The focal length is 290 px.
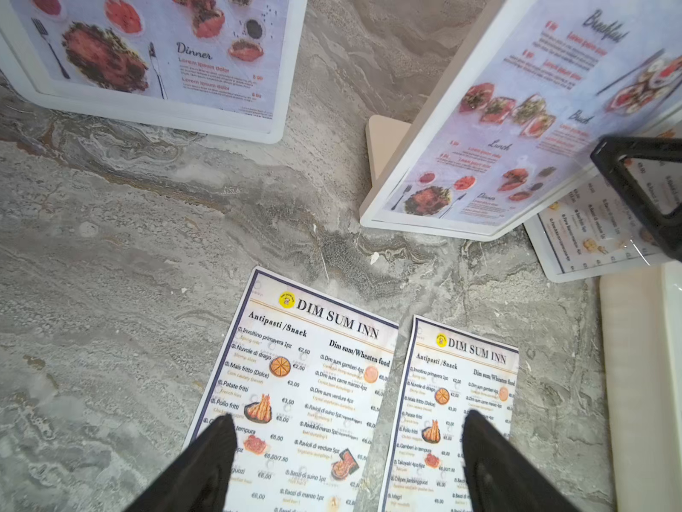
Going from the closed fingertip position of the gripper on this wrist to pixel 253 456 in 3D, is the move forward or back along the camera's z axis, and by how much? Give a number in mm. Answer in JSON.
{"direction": "forward", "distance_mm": 113}

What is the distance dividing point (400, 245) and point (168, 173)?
0.662ft

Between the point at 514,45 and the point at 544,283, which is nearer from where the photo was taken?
the point at 514,45

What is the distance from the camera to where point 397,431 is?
248 millimetres

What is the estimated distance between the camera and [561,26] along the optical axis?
13.1 cm

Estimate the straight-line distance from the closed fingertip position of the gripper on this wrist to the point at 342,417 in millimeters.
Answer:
157

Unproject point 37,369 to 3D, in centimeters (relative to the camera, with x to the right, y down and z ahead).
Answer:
(-18.4, 6.4, 17.7)

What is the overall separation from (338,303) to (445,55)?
29.9cm

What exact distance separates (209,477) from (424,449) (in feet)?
0.765

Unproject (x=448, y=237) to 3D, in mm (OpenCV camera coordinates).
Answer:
(113, -17, 299)

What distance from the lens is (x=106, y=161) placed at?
207 millimetres

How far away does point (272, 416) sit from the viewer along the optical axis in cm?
21.6

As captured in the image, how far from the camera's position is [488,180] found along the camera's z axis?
0.738ft

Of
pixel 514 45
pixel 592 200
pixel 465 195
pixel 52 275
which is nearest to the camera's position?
pixel 514 45

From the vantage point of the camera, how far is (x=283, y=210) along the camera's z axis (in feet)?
0.800

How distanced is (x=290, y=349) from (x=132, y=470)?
11.9 cm

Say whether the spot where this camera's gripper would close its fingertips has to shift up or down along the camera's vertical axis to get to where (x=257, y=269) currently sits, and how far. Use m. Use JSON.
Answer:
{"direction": "up", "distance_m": 0.042}

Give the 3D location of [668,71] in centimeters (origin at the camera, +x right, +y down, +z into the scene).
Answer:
(17.9, -9.5, 15.4)

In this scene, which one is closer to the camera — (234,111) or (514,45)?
(514,45)

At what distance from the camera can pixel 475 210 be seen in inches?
10.18

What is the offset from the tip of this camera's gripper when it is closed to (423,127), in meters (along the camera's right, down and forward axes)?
(0.048, -0.125, 0.080)

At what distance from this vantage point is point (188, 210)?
219mm

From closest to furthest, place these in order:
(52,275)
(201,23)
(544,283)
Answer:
(201,23) < (52,275) < (544,283)

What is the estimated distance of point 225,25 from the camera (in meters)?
0.168

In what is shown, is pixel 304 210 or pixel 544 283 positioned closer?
pixel 304 210

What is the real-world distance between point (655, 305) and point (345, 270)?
34.5 cm

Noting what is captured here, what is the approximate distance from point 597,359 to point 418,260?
0.934ft
